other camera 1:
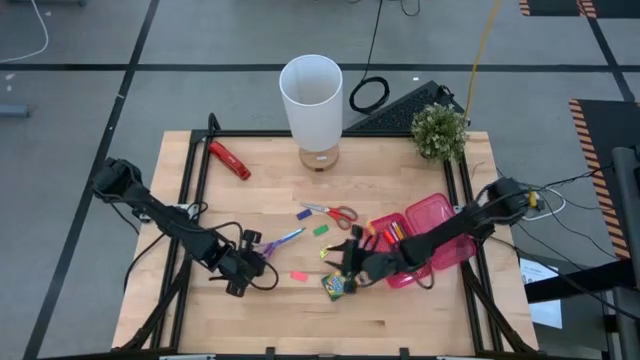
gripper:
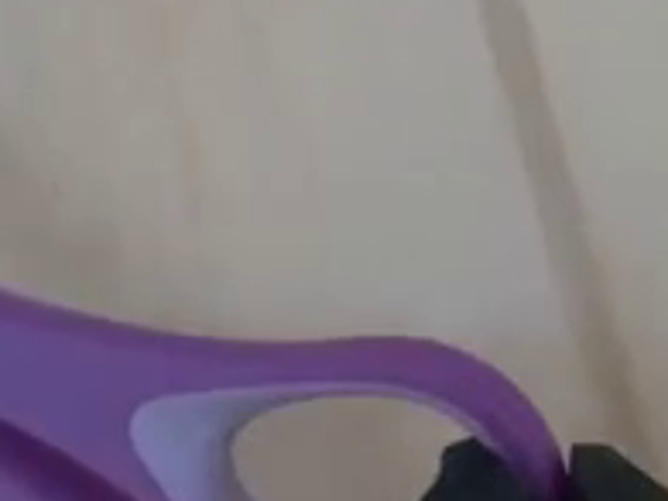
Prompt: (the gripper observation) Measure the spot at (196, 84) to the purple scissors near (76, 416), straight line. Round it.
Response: around 7 cm

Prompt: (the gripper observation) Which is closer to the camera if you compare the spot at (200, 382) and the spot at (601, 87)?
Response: the spot at (200, 382)

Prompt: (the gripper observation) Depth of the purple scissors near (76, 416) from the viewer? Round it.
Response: around 11 cm

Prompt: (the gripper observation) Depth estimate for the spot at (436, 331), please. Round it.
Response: around 15 cm

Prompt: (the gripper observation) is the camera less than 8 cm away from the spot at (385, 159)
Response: no

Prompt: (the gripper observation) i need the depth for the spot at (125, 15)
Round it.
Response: around 17 cm

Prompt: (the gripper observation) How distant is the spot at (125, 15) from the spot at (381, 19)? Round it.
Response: around 4 cm

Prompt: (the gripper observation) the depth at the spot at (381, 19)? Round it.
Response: around 16 cm

